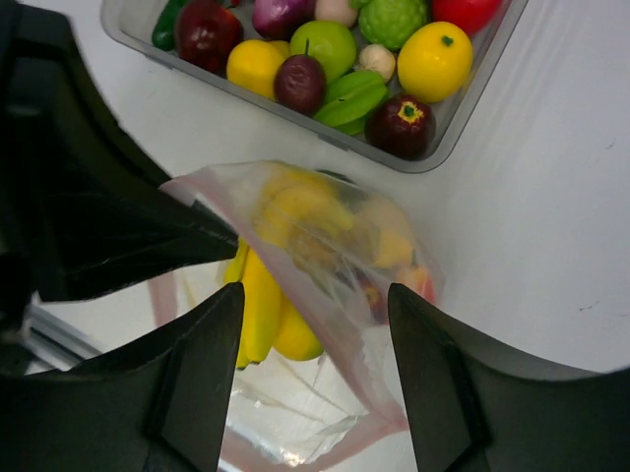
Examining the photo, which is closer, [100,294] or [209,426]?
[209,426]

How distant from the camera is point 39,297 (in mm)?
152

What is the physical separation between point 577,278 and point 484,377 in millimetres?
450

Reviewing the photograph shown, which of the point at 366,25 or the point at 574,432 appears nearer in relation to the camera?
the point at 574,432

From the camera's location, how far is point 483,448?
0.07 m

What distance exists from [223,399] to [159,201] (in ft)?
0.26

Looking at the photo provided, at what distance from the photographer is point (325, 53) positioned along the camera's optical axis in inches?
16.64

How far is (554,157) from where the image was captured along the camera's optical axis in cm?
44.6

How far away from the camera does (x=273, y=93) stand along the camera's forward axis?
0.42 meters

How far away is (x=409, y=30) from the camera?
429mm

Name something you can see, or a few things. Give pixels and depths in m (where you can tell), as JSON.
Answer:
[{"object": "mouth strip", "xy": [347, 329]}, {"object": "yellow lemon", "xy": [433, 58], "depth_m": 0.401}, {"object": "dark red apple", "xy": [402, 120], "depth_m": 0.382}]

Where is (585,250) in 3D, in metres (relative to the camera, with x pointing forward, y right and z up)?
(0.431, 0.301, -0.011)

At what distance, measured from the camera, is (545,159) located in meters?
0.45

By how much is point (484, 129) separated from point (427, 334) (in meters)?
0.43

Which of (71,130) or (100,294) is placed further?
(100,294)

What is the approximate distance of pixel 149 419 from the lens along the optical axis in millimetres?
67

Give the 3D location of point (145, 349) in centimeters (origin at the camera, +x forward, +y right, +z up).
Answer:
(8.2, -3.7, -2.4)

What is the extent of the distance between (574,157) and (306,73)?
32.3cm
